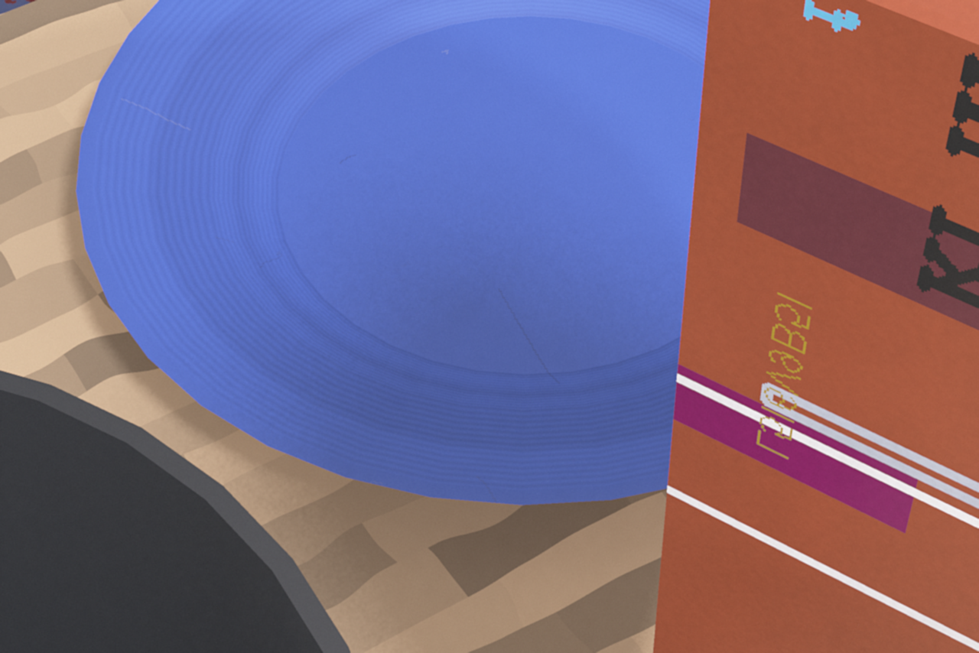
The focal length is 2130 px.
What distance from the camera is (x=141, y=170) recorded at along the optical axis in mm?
423

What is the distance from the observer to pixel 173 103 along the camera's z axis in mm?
437

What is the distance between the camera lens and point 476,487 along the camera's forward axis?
36.8 centimetres

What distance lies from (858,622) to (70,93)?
0.28 meters

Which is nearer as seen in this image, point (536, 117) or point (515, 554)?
point (515, 554)

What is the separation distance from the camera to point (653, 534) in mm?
381

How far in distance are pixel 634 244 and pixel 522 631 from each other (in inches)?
3.56

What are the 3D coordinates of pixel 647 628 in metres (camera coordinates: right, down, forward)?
(0.027, 0.052, 0.368)

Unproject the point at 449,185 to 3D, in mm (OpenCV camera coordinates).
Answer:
(-8, -29, 433)

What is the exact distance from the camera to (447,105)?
44.8 centimetres

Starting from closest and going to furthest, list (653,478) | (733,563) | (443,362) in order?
(733,563)
(653,478)
(443,362)

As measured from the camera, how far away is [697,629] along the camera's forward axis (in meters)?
0.25

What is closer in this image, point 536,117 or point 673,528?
point 673,528

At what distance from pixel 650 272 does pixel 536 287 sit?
0.02 meters

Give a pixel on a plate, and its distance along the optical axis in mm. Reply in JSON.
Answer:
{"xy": [410, 231], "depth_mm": 425}

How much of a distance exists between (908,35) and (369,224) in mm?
263

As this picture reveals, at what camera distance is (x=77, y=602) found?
1.037 feet

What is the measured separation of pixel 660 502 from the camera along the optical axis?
1.264 feet
